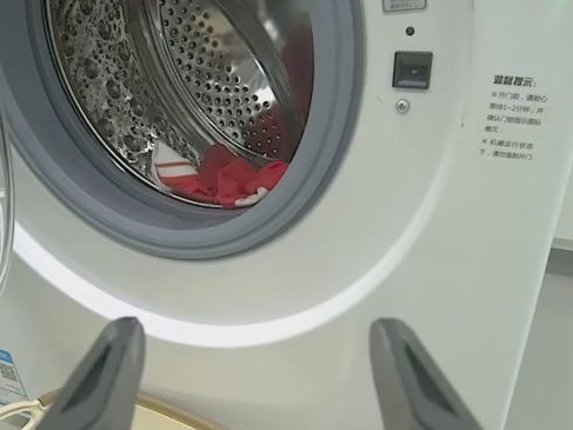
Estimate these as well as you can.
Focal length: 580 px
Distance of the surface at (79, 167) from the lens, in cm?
Looks like 49.4 cm.
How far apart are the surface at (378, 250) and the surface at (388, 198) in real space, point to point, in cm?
About 3.7 cm.
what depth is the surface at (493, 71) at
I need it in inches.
Roughly 12.2 in from the viewpoint.
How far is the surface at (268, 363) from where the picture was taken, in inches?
Its depth is about 17.8 in.
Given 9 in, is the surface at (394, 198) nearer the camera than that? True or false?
False
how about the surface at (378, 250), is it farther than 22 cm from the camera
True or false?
True
